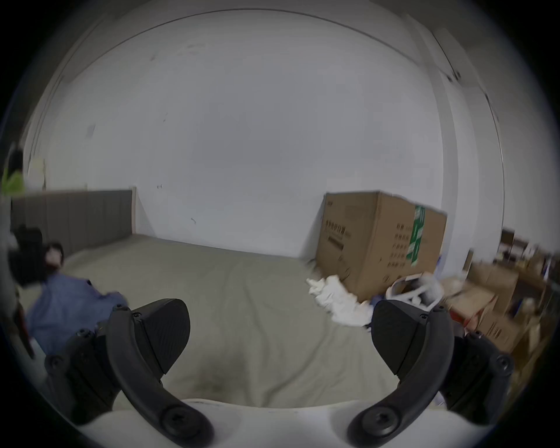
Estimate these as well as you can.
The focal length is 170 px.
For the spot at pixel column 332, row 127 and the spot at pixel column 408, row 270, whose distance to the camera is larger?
the spot at pixel column 332, row 127
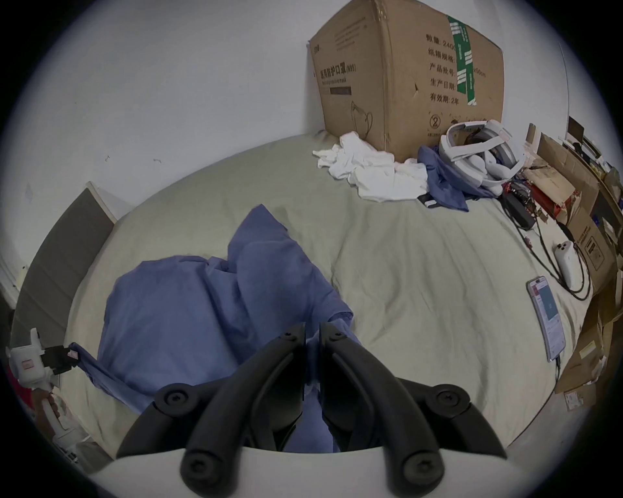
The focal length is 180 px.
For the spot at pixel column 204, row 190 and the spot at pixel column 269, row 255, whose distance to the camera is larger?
the spot at pixel column 204, row 190
